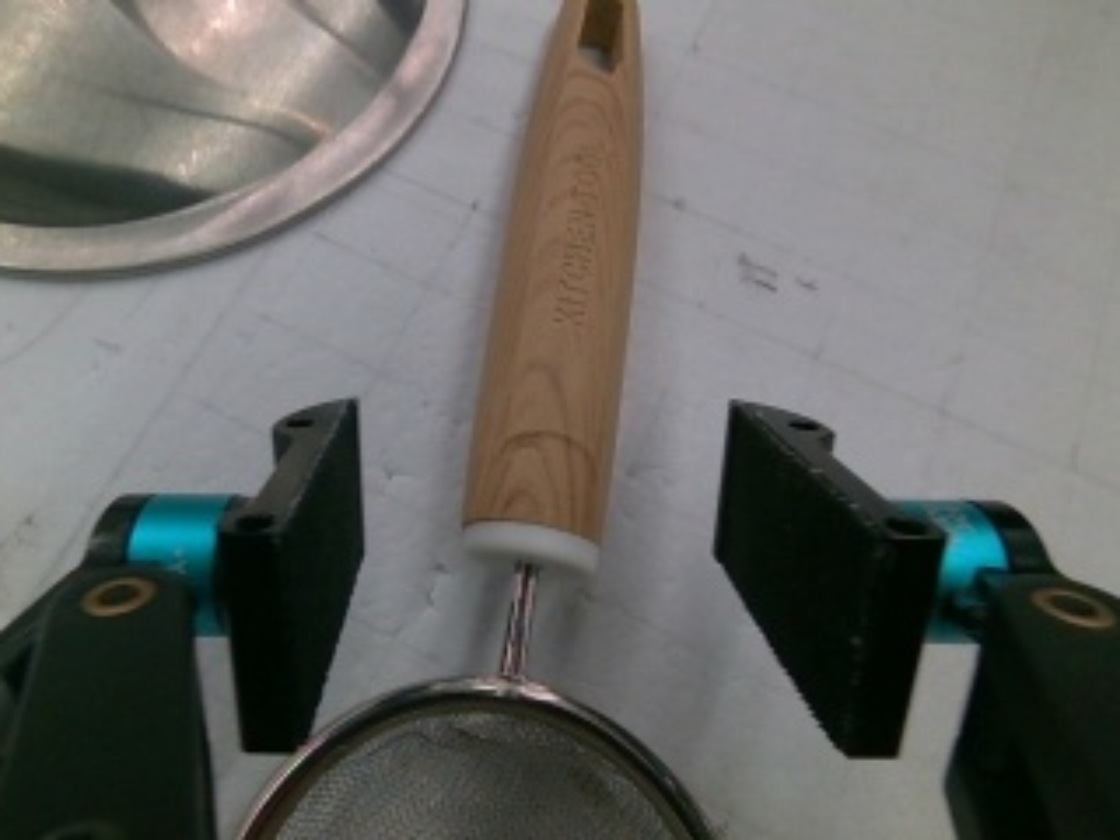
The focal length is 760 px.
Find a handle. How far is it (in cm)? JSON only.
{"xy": [558, 323], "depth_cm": 11.8}
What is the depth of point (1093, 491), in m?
0.132
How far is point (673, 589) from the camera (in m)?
0.122
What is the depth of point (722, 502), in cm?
9.6
